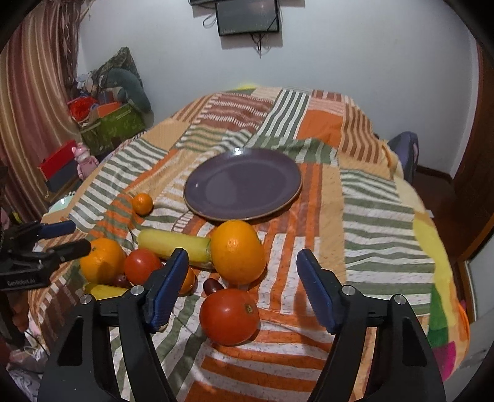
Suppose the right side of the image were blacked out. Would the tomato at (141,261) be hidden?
No.

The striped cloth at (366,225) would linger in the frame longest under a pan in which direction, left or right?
Right.

